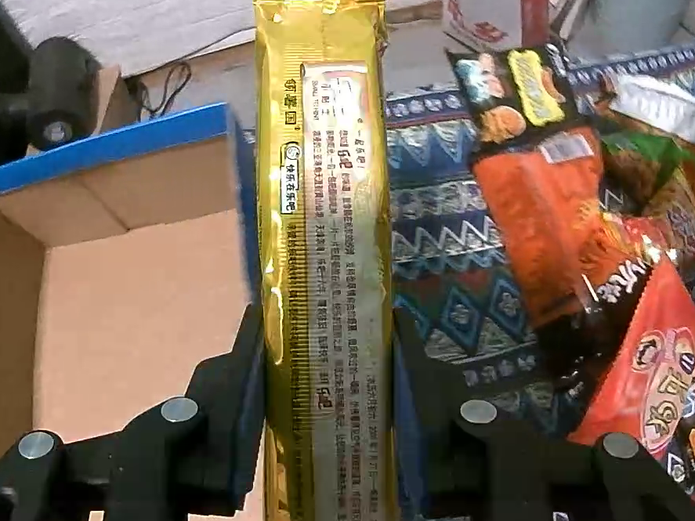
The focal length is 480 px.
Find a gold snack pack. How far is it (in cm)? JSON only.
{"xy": [329, 478], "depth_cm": 9.4}
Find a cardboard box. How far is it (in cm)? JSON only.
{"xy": [99, 266], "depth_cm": 35.9}
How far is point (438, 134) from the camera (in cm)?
36.1
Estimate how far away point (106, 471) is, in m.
0.066
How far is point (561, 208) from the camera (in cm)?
26.2
